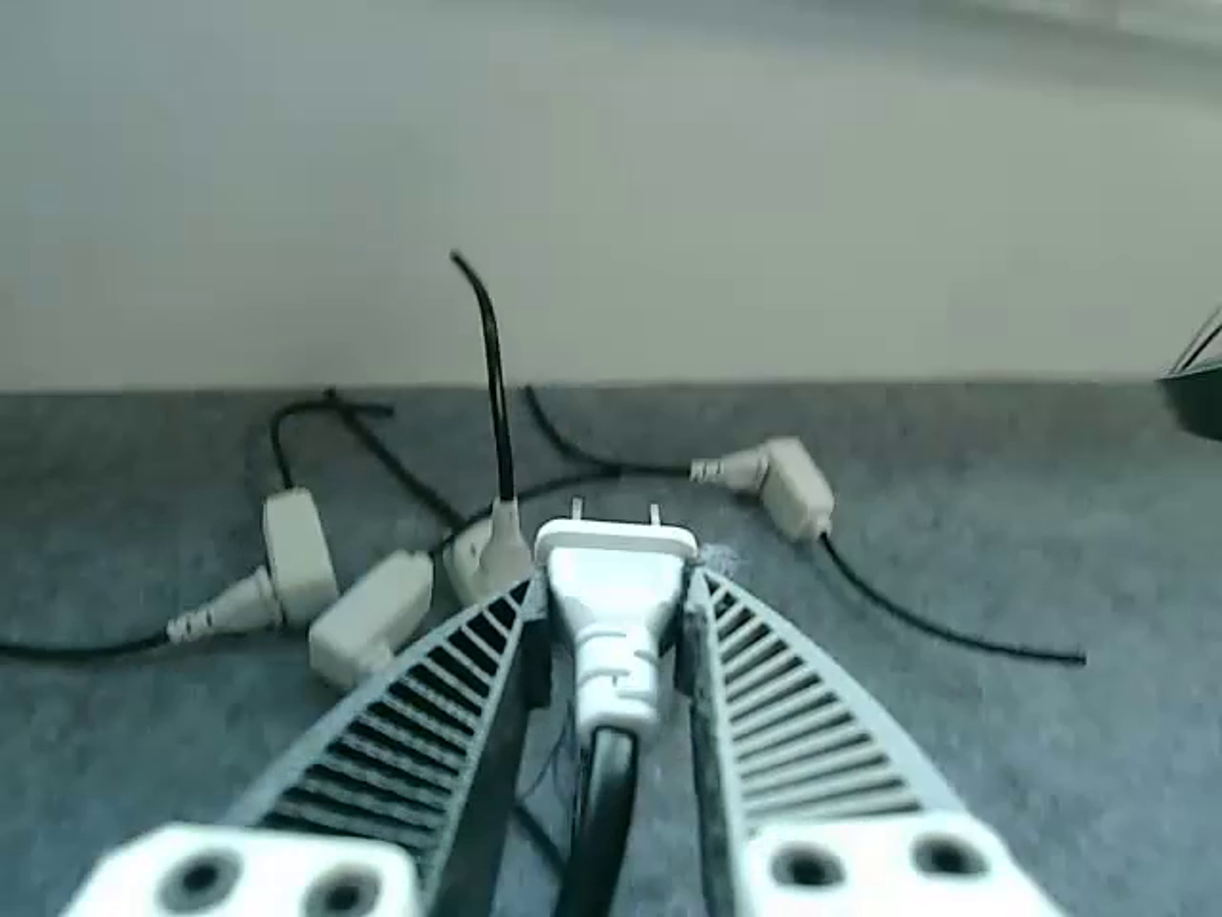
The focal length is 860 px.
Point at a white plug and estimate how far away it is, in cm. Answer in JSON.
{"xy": [358, 635], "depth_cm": 30.1}
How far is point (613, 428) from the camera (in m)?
0.480
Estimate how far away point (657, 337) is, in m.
0.515
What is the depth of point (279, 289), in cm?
43.9
